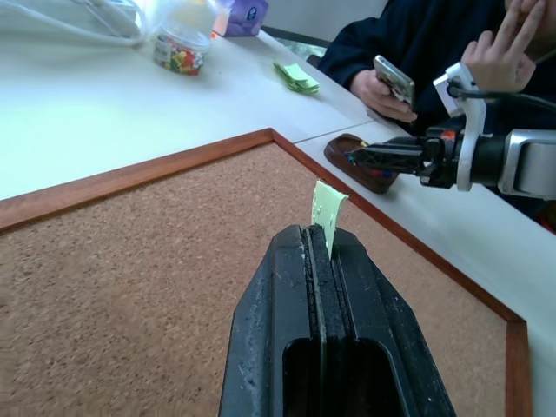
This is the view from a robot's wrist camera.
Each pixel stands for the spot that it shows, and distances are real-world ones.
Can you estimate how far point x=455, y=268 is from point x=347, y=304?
0.296 m
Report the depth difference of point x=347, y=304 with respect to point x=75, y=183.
-0.141 m
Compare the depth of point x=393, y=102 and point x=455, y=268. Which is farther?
point x=393, y=102
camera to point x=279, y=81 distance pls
0.537 m
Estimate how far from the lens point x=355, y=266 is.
0.072 m
